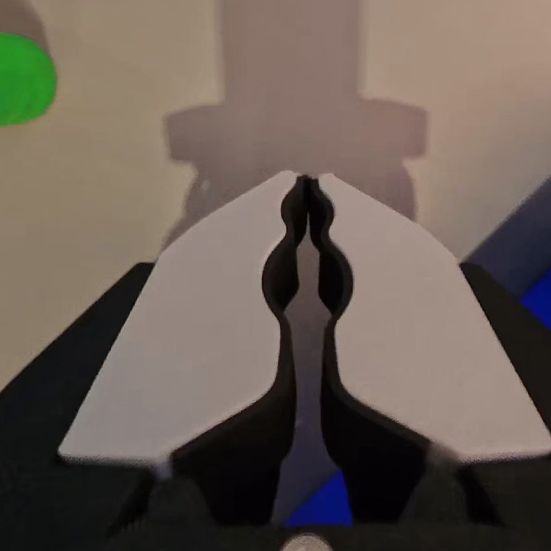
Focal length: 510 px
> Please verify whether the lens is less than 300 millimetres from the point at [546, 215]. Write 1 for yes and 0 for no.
1
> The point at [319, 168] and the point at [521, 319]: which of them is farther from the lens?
point at [319, 168]
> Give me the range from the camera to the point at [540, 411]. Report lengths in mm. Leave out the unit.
70
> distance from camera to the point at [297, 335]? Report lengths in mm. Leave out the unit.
215
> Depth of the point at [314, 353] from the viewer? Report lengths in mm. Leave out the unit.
218
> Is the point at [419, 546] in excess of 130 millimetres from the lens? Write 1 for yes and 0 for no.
0
